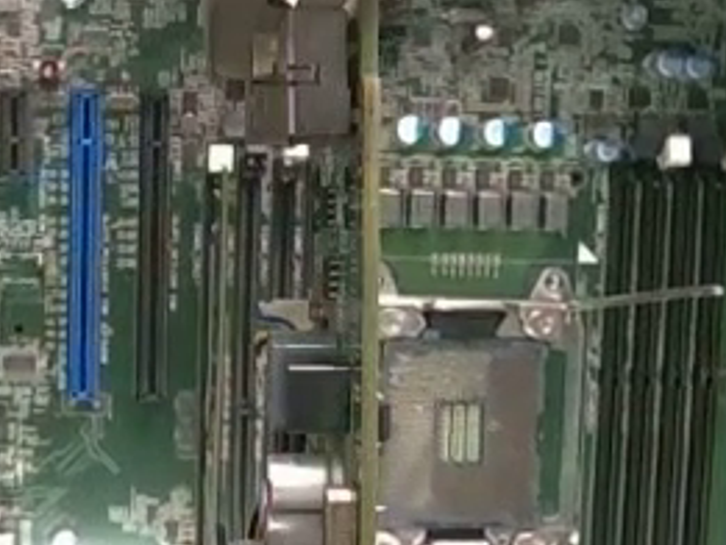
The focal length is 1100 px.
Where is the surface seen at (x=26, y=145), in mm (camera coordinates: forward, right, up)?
(313, -98, 37)

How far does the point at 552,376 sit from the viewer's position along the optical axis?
0.348 meters

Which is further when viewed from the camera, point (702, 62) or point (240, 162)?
point (702, 62)

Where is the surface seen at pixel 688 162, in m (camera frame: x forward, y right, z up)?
(0.344, 0.096, 0.033)

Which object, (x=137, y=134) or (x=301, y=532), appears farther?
(x=137, y=134)

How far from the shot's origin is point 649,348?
353mm

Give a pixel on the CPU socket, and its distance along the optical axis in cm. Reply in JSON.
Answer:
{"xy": [460, 429], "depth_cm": 34.3}

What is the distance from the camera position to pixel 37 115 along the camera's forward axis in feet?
1.033

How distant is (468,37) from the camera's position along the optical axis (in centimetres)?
33.8

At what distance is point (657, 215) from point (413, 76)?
0.087 m

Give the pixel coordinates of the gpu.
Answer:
[365, 301]

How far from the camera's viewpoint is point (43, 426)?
31.9 cm

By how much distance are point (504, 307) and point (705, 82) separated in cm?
9.4

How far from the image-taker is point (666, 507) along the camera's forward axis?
35.6 cm

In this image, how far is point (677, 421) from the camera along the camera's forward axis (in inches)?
14.03

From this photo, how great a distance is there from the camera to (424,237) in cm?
34.0

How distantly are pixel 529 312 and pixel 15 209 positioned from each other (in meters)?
0.158

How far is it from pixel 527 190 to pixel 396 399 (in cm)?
7.5
